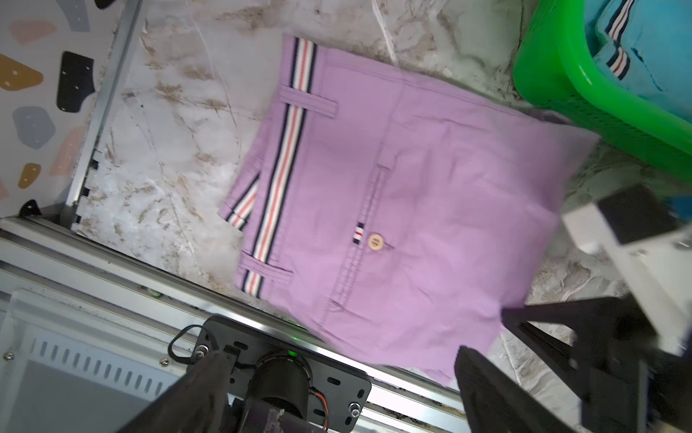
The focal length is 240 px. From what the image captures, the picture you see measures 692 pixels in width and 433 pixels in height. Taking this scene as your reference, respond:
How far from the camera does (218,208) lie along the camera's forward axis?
0.817 feet

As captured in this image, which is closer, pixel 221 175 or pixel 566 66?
pixel 566 66

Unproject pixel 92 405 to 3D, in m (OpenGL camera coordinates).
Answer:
(-0.272, -0.188, -0.262)

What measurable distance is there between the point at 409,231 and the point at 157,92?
27.5cm

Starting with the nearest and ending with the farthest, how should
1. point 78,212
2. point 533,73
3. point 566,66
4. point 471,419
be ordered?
point 471,419 < point 566,66 < point 533,73 < point 78,212

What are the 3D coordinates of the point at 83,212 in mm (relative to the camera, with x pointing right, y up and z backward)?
(-262, 8, -244)

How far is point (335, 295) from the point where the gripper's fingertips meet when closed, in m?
0.150

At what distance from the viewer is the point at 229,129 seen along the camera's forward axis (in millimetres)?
241

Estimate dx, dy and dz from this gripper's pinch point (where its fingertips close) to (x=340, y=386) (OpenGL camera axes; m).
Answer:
(-0.002, -0.124, -0.177)

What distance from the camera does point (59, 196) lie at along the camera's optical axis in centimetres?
24.5

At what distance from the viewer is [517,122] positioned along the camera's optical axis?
0.736 feet

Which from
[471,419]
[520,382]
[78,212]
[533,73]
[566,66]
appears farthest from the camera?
[520,382]

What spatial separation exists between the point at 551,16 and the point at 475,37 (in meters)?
0.071

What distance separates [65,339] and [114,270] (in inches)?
3.43

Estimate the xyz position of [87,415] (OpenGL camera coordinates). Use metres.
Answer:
(-0.279, -0.199, -0.263)

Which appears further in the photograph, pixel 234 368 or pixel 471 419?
pixel 234 368

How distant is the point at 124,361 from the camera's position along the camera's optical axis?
0.851ft

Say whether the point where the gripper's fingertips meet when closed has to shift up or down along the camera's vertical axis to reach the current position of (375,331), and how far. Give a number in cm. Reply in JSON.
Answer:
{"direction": "down", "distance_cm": 5.7}

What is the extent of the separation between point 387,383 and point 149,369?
26.7 cm

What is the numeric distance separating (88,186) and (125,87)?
9.9 cm

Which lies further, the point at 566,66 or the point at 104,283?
the point at 104,283

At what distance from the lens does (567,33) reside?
16.6 centimetres

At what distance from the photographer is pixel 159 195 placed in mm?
245

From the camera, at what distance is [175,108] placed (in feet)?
0.776

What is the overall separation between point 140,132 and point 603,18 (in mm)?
420

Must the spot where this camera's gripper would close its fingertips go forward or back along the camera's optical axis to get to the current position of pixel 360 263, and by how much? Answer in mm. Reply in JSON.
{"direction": "forward", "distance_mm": 144}

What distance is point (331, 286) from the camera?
0.797 ft
